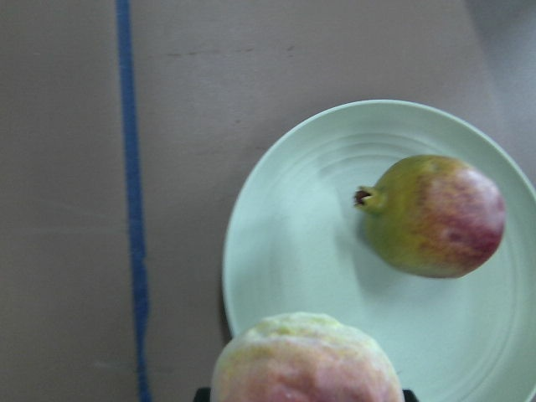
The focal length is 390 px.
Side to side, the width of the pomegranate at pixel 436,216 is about 0.077 m.
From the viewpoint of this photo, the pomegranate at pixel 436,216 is 0.209 m away.
